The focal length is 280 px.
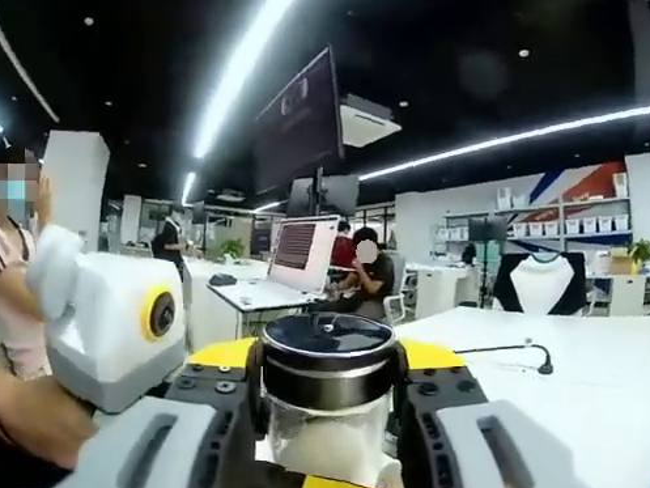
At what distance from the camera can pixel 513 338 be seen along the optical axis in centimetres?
63.6

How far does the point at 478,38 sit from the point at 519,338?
2.283 metres

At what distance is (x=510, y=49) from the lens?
152.4 cm

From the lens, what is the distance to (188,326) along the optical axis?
6.646ft

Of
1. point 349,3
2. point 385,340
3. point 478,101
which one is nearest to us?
point 385,340

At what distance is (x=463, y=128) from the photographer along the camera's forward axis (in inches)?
126.21

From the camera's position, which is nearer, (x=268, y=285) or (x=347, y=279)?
(x=268, y=285)

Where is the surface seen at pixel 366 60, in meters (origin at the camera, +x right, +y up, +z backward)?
(0.395, 1.699, -2.140)

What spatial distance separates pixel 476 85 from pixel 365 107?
1.296 meters

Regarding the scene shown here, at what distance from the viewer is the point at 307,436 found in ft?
0.286

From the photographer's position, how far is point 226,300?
712 mm

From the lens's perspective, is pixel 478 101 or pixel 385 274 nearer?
pixel 385 274

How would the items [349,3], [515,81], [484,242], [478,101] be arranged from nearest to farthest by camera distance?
[349,3]
[515,81]
[478,101]
[484,242]

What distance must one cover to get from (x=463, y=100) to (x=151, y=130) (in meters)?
4.445

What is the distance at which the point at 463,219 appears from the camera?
520.2 centimetres

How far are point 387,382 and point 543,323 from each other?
1.000 meters

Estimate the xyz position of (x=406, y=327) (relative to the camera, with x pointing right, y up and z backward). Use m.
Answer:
(0.267, -0.282, -0.860)

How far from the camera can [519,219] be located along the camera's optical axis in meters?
4.136

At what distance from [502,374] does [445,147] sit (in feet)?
13.710

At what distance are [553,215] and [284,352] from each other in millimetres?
5277

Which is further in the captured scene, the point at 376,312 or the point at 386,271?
the point at 386,271

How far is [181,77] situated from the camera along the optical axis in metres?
2.284

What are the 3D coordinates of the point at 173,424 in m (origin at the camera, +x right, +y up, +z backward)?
(-0.036, -0.045, -0.049)
